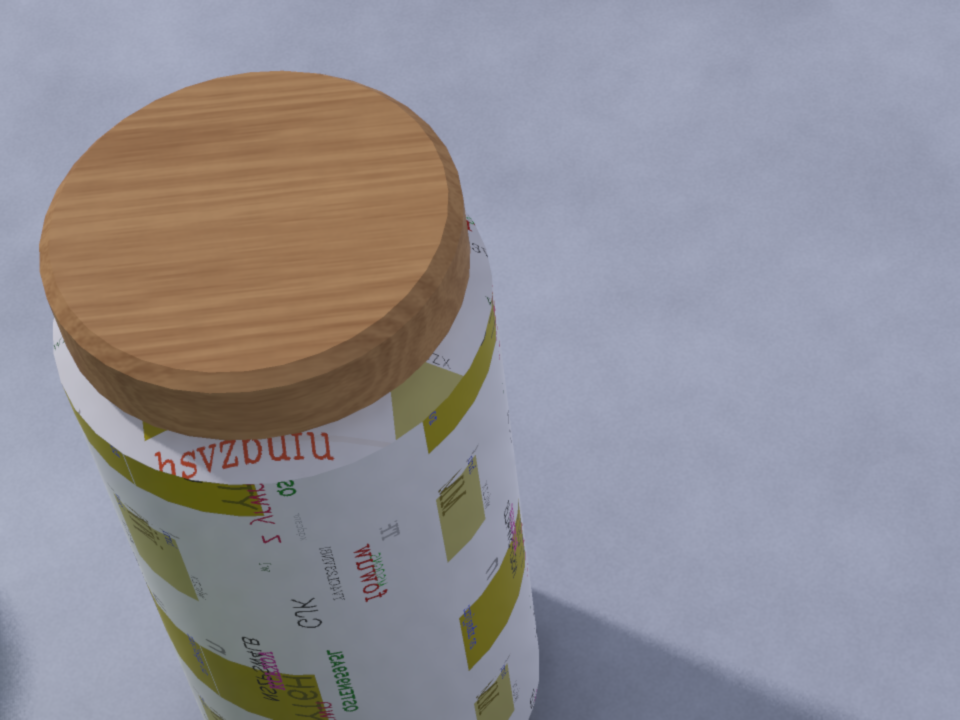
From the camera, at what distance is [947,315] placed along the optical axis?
43.6 centimetres

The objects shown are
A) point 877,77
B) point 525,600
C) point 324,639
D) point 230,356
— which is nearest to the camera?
point 230,356

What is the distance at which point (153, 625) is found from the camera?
0.40m

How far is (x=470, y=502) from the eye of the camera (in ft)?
1.00

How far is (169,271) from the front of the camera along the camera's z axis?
0.899ft

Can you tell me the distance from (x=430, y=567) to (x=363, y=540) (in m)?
0.02

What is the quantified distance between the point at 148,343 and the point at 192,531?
3.6cm

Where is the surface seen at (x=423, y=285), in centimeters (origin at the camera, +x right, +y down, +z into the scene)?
(-0.8, -1.0, 27.0)

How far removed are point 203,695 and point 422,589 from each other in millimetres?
60

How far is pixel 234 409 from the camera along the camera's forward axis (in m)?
0.27

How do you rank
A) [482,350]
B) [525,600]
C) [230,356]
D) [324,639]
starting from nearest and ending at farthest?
1. [230,356]
2. [482,350]
3. [324,639]
4. [525,600]

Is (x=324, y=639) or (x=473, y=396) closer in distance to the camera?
(x=473, y=396)

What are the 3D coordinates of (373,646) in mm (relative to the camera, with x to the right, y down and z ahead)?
(-17, 46, 315)

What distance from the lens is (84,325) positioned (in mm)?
269

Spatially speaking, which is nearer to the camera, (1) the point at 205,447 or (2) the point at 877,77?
(1) the point at 205,447

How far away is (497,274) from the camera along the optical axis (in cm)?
45.4

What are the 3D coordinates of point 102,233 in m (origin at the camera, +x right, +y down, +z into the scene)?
(-0.054, -0.018, 0.280)

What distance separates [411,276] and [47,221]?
0.06 meters

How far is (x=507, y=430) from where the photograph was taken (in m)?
0.32

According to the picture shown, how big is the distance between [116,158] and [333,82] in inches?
1.35

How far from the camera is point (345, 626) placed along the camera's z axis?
308 millimetres

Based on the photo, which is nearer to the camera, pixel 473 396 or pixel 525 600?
pixel 473 396

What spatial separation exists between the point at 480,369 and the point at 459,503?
2.4cm
